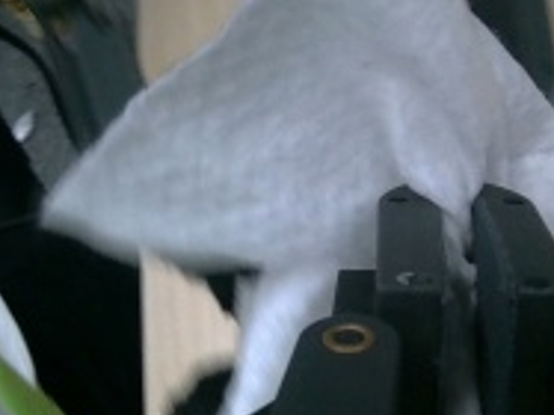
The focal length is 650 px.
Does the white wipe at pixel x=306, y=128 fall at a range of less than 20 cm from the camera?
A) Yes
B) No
A
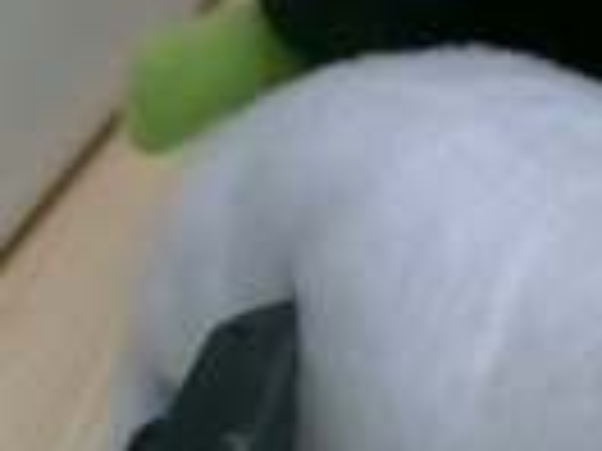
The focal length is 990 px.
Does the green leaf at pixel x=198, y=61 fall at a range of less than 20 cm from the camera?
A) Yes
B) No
A
